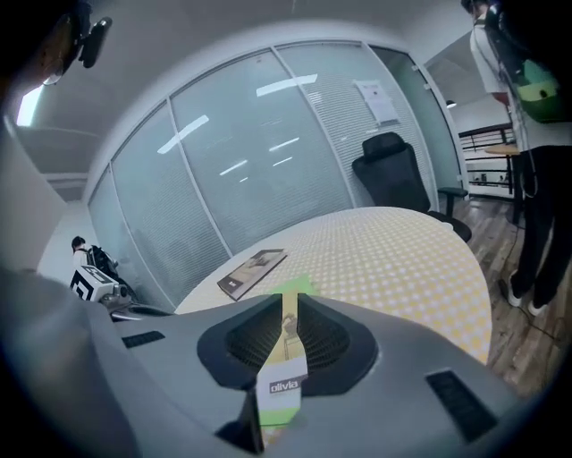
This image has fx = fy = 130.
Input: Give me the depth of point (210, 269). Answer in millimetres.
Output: The depth is 1082 mm.
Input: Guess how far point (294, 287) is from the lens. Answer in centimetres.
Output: That's 25.8 cm.
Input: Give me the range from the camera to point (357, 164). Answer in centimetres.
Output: About 87.9 cm.
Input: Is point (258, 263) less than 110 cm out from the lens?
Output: Yes.
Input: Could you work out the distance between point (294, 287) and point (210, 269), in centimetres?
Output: It's about 110.9 cm.
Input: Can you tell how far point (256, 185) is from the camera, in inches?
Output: It's 37.5 in away.
